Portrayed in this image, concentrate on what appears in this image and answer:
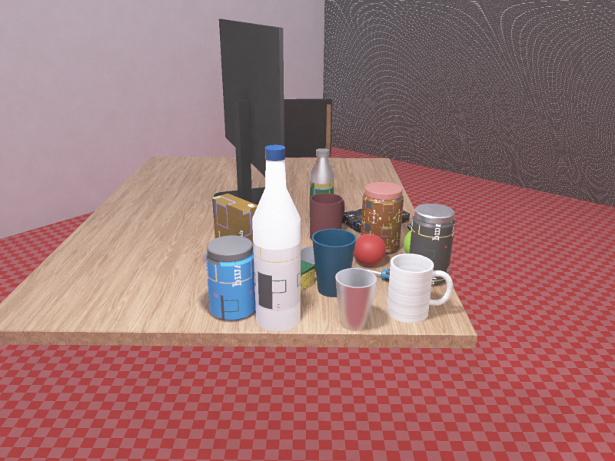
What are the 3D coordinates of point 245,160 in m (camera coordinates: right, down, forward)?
(-0.156, -0.175, 1.332)

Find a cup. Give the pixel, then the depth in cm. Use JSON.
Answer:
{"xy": [355, 297], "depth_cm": 84.5}

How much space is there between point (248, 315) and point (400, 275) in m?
0.27

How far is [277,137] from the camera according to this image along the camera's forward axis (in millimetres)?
1107

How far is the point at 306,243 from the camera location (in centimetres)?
119.3

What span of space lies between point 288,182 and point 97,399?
113.6cm

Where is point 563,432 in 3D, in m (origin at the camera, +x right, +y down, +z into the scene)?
(0.892, 0.704, 1.849)

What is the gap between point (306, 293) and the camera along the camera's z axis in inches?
39.08

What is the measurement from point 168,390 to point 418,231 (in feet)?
4.66

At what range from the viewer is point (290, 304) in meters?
0.86

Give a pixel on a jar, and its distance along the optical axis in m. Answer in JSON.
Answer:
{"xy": [383, 213], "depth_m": 1.101}

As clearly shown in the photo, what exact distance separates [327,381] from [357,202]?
93.4 centimetres

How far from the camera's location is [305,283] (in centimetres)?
100.1

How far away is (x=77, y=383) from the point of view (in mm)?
2066

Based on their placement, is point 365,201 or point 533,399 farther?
point 533,399

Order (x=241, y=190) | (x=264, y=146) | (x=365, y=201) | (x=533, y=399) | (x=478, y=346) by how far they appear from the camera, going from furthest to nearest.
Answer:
(x=478, y=346) > (x=533, y=399) > (x=241, y=190) > (x=264, y=146) > (x=365, y=201)

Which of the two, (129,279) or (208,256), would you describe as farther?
(129,279)

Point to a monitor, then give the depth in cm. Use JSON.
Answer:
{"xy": [256, 95], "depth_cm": 121.2}

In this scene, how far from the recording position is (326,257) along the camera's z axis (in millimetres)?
939

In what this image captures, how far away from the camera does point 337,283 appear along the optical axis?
0.85 metres
